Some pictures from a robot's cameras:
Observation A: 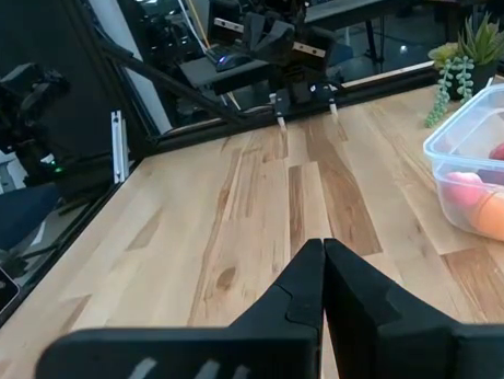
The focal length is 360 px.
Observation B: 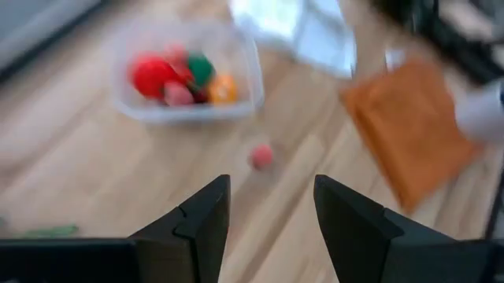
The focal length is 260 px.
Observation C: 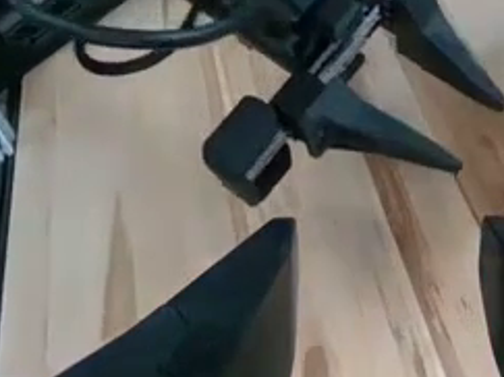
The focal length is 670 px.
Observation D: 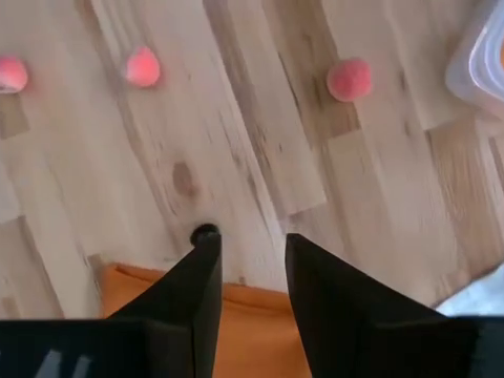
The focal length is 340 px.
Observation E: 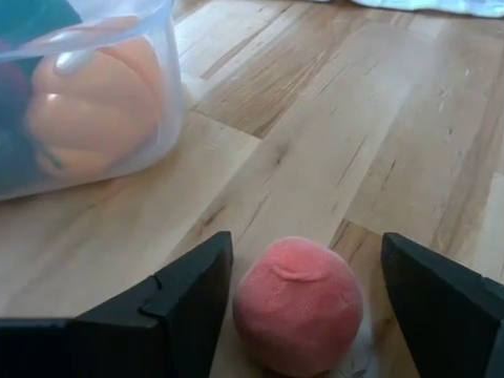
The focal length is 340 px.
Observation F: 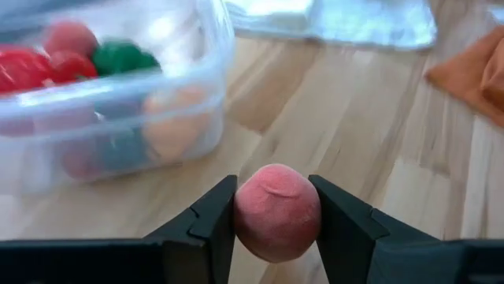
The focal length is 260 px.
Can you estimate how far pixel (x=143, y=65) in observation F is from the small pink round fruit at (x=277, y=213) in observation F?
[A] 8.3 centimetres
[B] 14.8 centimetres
B
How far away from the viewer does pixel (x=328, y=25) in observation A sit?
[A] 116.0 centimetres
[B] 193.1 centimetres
A
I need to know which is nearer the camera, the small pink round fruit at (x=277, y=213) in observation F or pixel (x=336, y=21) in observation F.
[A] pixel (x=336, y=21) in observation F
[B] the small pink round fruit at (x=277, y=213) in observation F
B
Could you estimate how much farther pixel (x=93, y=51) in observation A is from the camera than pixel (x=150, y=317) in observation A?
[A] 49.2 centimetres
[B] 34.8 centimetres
B
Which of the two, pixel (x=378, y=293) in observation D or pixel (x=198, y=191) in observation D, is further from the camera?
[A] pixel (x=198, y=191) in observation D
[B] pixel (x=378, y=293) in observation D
A
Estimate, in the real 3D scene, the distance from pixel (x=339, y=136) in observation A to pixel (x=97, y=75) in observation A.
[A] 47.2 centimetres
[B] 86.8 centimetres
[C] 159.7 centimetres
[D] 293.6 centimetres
A
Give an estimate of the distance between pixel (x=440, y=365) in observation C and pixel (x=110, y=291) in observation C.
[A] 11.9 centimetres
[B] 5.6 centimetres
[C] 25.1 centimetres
C
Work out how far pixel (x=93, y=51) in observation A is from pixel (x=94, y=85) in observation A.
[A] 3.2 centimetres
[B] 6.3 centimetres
B
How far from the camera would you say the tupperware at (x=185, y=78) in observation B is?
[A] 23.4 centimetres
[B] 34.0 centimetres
B
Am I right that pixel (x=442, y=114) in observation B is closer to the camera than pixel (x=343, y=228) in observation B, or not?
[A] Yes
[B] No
B
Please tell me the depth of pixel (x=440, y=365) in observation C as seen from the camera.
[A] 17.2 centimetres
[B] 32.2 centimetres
B
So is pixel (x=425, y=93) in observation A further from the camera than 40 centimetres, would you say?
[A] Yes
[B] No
A
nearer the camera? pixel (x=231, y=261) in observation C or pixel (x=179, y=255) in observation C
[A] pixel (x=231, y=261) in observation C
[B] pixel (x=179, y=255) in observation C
A
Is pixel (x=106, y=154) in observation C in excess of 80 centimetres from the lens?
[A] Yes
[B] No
B
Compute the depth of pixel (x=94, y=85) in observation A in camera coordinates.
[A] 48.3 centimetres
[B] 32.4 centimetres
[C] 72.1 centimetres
C
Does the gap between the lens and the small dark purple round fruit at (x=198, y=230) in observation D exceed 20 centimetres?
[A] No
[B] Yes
B
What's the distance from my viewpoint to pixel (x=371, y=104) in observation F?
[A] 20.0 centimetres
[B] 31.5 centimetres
A
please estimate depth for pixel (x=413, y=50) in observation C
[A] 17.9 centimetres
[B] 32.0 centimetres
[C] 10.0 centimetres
B
